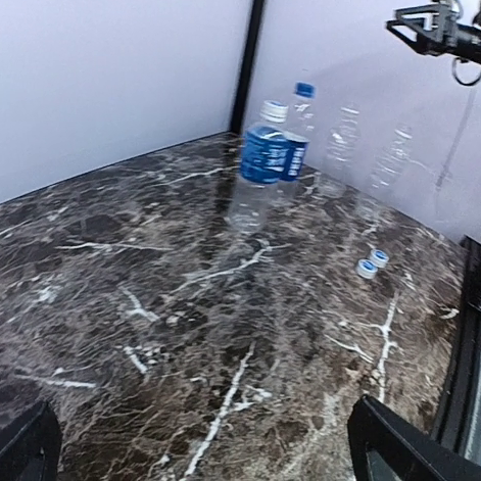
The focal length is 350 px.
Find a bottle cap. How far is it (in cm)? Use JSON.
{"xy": [273, 110], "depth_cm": 45.3}
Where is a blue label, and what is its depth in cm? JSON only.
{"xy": [266, 144], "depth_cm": 46.8}
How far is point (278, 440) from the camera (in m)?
0.293
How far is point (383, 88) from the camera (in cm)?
71.4
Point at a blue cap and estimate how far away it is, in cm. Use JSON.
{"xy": [304, 90], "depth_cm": 51.9}
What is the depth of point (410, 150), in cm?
73.0
